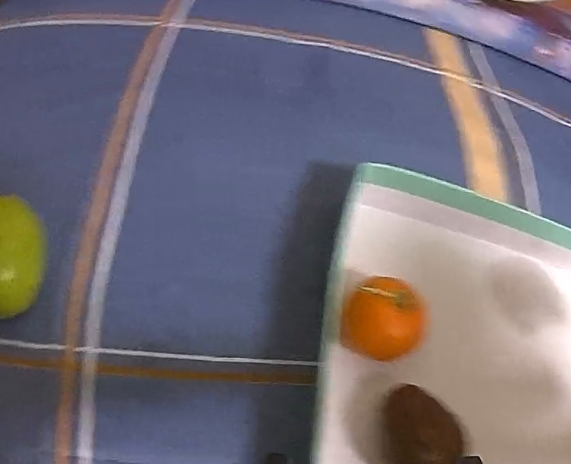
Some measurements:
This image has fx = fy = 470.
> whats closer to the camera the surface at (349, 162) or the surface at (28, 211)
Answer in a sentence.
Of the surface at (349, 162) and the surface at (28, 211), the one in front from the camera's view is the surface at (28, 211).
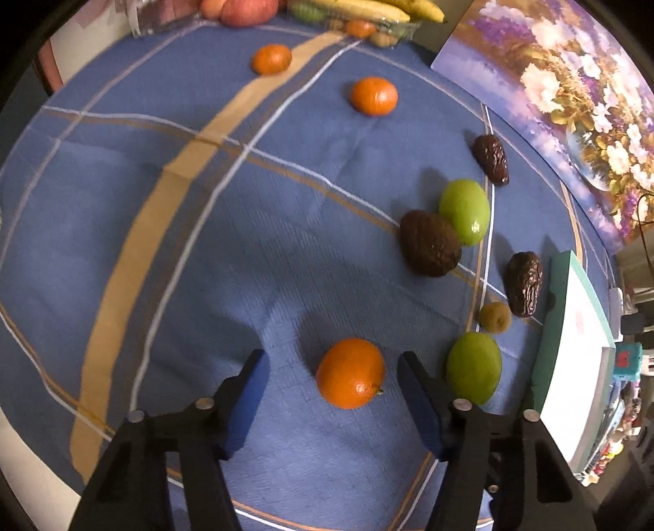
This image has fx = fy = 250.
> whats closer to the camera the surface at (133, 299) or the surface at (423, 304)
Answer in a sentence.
Of the surface at (133, 299) and the surface at (423, 304), the one in front from the camera's view is the surface at (133, 299).
